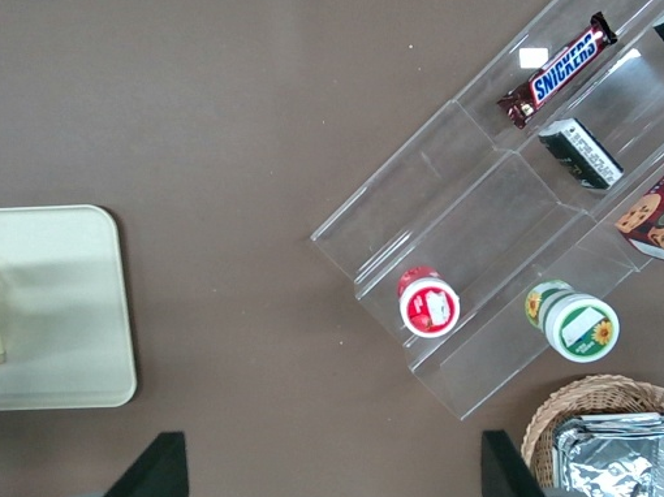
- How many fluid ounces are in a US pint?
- There are 16 US fluid ounces in a US pint.
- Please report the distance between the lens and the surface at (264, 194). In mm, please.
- Close to 603 mm.
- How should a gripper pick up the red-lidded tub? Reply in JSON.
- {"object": "red-lidded tub", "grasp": "around the sides", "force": "gentle but firm", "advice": "keep it upright and lift it clear of the stand"}
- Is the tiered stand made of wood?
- No, the tiered stand is clear plastic.
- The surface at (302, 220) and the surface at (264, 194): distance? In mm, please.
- 53 mm or so.
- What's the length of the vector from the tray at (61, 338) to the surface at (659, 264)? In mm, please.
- It's about 714 mm.
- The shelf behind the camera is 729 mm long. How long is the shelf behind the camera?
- The shelf behind the camera is 729 mm long.
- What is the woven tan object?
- It is a wicker basket.
